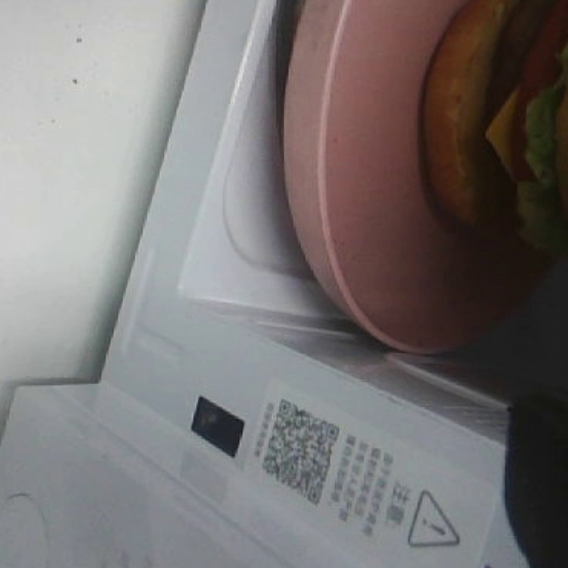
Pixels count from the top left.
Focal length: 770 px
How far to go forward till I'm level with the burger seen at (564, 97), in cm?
Looking down the gripper's axis, the fingertips are behind the burger seen at (564, 97) by 16.8 cm.
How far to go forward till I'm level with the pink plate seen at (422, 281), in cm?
Looking down the gripper's axis, the fingertips are behind the pink plate seen at (422, 281) by 20.9 cm.
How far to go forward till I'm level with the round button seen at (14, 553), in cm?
Looking down the gripper's axis, the fingertips are behind the round button seen at (14, 553) by 9.4 cm.
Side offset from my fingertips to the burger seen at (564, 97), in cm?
The lateral move that lines the hand up with the burger seen at (564, 97) is 12.6 cm to the right.
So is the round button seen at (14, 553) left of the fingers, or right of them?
Relative to the gripper, the round button seen at (14, 553) is on the left.
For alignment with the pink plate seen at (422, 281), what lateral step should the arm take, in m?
The left/right displacement of the pink plate seen at (422, 281) relative to the tool tip is 0.097 m to the right.
